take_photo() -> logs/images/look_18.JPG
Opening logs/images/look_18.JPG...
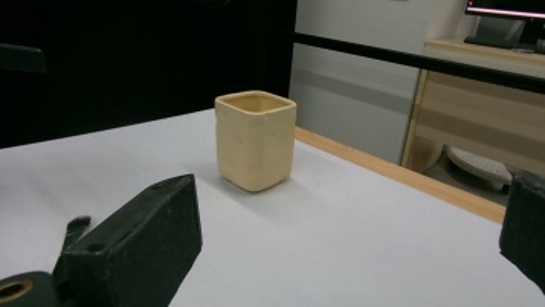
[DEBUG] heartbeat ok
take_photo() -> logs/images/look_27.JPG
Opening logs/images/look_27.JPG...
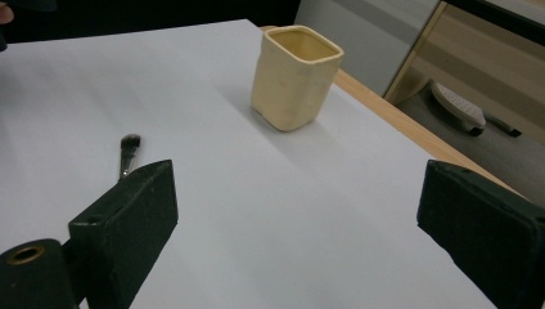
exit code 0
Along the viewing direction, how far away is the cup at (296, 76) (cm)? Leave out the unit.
31.5

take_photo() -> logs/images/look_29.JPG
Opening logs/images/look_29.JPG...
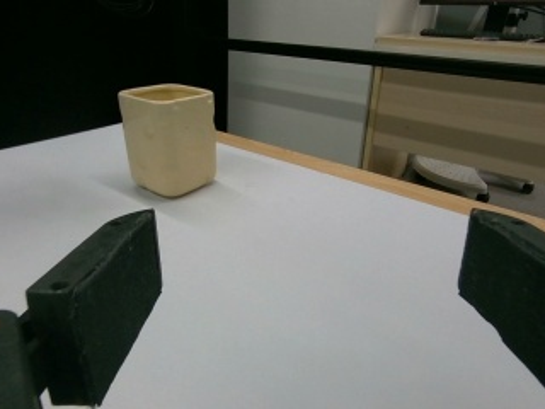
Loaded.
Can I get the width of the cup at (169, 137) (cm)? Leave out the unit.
9.9

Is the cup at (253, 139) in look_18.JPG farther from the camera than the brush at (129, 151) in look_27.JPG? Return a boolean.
True

